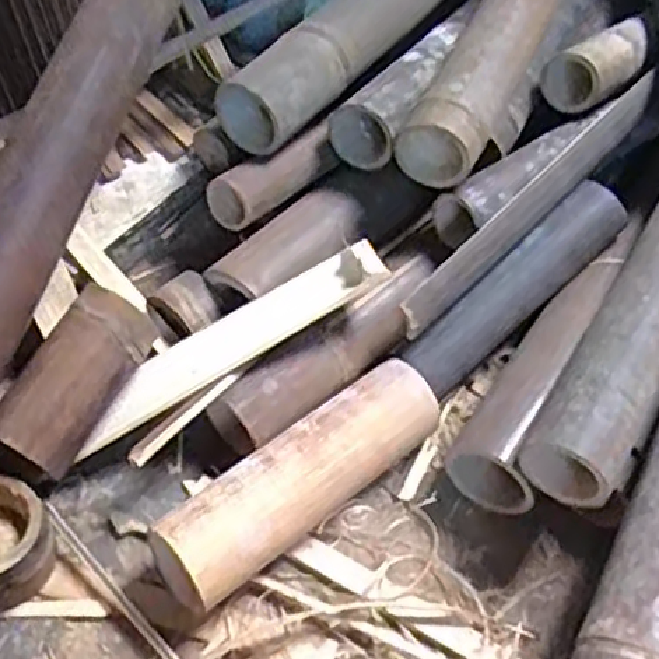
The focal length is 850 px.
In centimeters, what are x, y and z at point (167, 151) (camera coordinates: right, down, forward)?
(-15.8, -17.3, 82.0)

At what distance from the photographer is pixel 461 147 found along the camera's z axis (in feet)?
2.347

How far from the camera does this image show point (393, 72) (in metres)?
0.781

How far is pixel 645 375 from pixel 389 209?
28.0 centimetres

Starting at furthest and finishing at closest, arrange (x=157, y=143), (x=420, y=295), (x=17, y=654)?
(x=157, y=143)
(x=420, y=295)
(x=17, y=654)

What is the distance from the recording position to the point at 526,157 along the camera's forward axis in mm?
762

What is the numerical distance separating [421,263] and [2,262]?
0.349 metres

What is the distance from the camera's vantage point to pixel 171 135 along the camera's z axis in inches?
32.41

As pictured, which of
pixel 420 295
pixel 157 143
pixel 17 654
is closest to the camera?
pixel 17 654

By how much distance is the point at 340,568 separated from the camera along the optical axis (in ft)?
2.176

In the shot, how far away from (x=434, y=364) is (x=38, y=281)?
0.330 metres

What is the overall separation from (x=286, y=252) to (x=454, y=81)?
0.203m

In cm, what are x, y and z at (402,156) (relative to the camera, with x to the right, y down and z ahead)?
(6.3, -15.2, 74.2)

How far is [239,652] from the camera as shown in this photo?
2.054 feet

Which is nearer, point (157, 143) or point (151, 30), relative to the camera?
point (151, 30)

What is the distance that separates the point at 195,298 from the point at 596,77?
1.360 ft

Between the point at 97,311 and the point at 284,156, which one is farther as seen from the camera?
the point at 284,156

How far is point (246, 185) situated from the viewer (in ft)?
2.391

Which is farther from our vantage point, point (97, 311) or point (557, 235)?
point (557, 235)

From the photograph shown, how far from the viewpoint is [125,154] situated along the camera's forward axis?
0.814m

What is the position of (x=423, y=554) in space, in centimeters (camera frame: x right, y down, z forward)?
(7.4, 17.9, 68.9)

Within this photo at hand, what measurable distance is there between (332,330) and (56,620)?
303 millimetres

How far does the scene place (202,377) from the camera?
0.667 metres
